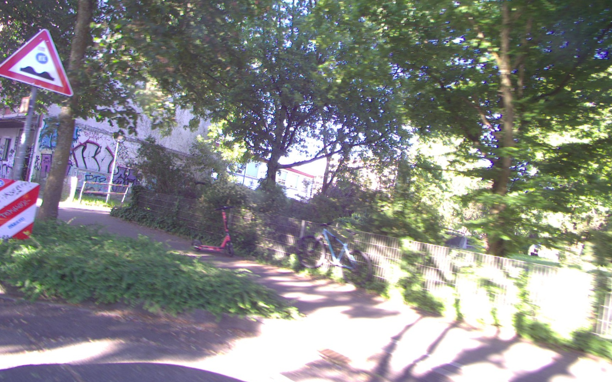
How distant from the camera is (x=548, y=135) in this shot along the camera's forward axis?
25.3 feet

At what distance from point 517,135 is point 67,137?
30.1 feet

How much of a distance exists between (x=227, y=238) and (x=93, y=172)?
629 inches

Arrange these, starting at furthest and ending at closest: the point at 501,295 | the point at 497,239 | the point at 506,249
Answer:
the point at 506,249, the point at 497,239, the point at 501,295

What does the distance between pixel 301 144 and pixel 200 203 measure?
6799mm

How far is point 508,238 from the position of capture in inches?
275

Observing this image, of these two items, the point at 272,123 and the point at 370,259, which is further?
the point at 272,123

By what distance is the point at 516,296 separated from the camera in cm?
694

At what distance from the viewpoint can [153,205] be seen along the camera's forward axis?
12.8 meters

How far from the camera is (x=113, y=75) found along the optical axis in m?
4.93

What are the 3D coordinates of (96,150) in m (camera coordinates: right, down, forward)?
(-12.68, -2.33, 20.87)

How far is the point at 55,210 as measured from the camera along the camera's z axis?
6058mm

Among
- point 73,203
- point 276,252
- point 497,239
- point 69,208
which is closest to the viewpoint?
point 497,239

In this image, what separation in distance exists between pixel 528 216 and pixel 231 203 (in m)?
7.20

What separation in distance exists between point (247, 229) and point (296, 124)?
7.53 metres

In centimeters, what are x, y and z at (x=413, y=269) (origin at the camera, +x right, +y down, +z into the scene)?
(205, 146, 673)

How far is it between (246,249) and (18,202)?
528 centimetres

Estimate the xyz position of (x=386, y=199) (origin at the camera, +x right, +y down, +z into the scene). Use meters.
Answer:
(1.89, 0.19, 8.30)

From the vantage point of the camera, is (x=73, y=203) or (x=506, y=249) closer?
(x=506, y=249)

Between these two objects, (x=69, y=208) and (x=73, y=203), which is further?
(x=73, y=203)

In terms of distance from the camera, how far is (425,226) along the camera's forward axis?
791 centimetres

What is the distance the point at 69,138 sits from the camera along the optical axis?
6175mm

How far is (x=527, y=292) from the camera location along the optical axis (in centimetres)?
718
